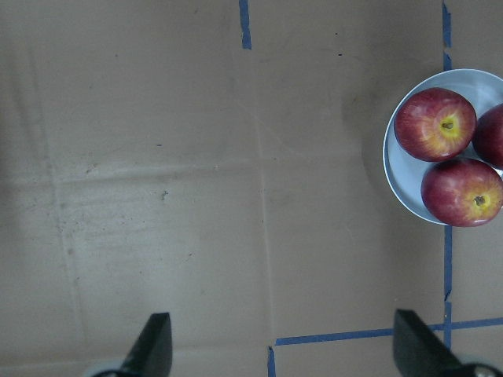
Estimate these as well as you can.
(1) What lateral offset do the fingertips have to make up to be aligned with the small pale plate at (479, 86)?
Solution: Just about 25.1 centimetres to the right.
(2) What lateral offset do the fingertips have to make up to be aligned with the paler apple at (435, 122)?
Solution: Just about 17.1 centimetres to the right.
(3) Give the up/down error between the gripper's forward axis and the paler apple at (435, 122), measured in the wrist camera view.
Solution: Looks like 10.4 centimetres up.
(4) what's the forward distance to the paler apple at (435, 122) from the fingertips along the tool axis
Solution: Estimated 22.1 centimetres.
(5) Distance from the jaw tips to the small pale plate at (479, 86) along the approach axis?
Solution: 28.4 centimetres ahead.
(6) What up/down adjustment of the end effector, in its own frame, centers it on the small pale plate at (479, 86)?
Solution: It's 15.0 centimetres up.
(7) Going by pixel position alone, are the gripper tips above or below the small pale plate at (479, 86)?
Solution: In the frame, the gripper tips are below the small pale plate at (479, 86).
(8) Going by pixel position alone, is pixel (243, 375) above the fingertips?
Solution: No.
